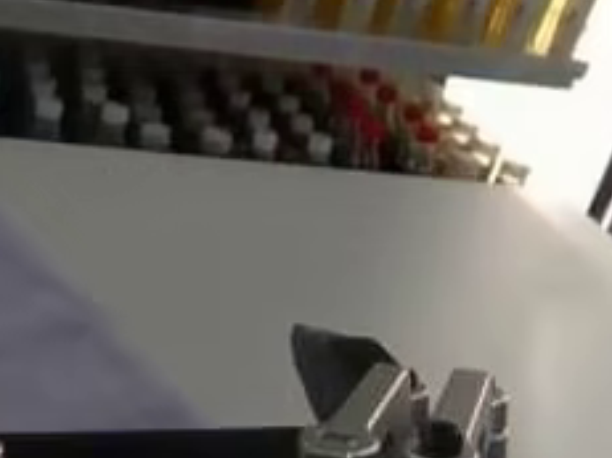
From where the picture was taken, the surface at (x=441, y=25) is about 1.13 meters away.
Relative to the camera, the surface at (x=300, y=56) sits at a depth of 1.06 meters.
Given the surface at (x=335, y=149) and the surface at (x=306, y=223), the farther one from the lens is the surface at (x=335, y=149).
Between the surface at (x=11, y=289) and the surface at (x=306, y=223), the distance is 0.17 meters.
In the real scene, the surface at (x=300, y=56) and the surface at (x=200, y=236) are separated by 0.68 meters, point to point.
